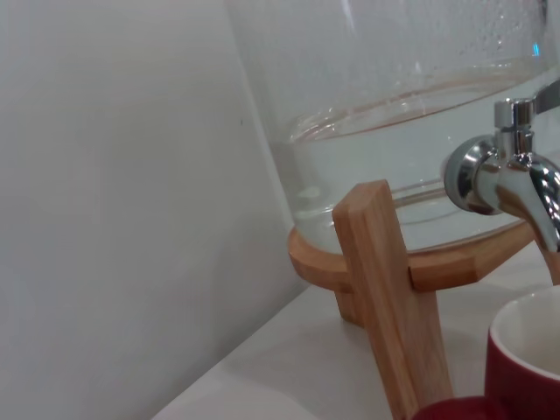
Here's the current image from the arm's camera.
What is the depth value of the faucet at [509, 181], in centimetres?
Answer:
20.1 cm
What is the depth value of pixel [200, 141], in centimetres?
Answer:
42.2 cm
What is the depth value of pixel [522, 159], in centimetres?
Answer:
19.9 cm
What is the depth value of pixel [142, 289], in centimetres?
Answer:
38.0 cm
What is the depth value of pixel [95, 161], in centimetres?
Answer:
35.3 cm
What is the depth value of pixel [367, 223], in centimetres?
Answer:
20.9 cm
